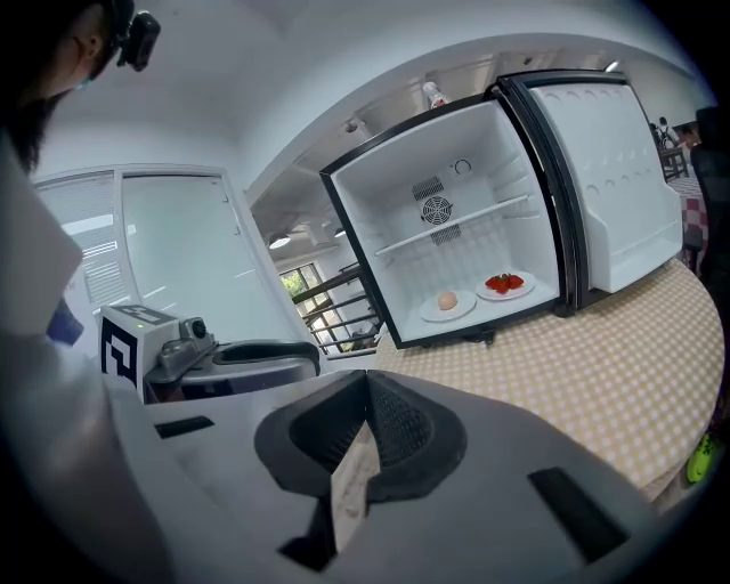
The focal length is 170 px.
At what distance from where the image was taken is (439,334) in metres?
0.372

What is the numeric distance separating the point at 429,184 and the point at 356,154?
0.847 feet

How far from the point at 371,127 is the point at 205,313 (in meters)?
4.038

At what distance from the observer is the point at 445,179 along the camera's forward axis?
0.432 meters

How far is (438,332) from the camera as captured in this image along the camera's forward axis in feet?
1.225

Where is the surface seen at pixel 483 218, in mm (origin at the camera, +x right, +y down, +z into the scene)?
(342, -202, 432)

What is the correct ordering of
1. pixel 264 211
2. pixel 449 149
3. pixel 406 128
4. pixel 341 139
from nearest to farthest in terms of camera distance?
pixel 406 128 → pixel 449 149 → pixel 341 139 → pixel 264 211

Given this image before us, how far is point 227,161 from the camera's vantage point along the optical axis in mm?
1228

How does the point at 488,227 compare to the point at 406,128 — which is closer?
the point at 406,128

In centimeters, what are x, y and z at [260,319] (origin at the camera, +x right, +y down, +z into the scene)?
(-88.1, 27.2, 129.2)

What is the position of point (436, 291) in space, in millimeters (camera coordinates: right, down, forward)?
(230, 14, 547)

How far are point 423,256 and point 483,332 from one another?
0.946 ft

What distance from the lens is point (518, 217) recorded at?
31.9cm

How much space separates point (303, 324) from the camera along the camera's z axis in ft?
5.174

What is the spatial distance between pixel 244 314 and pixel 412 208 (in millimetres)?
1381

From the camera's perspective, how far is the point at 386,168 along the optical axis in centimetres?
36.4

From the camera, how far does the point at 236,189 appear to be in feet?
4.273

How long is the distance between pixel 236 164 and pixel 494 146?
2.178 meters

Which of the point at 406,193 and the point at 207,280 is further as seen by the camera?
the point at 207,280

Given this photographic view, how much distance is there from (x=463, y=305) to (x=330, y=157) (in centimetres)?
395.6

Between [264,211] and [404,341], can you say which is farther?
[264,211]

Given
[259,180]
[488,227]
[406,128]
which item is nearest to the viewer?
[406,128]

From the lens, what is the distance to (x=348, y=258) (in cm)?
450.3
